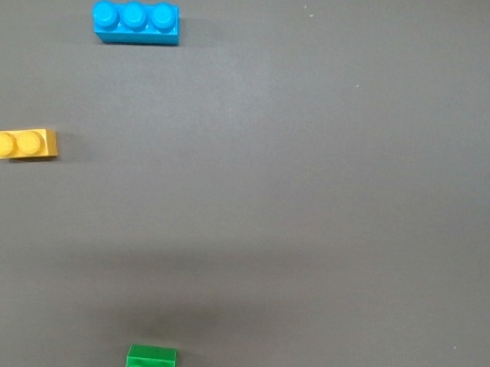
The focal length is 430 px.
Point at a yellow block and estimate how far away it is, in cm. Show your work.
Pixel: (7, 143)
Endpoints: (22, 131), (24, 157)
Apparent span = sqrt((24 - 22)^2 + (157 - 131)^2) = 26 px
Actual span ≈ 3.0 cm
Distance from the camera = focal length * actual span / apparent span = 430 * 3.0 / 26 = 49.6 cm
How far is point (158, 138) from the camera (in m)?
0.535
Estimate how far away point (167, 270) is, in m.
0.565
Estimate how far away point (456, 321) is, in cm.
58.7
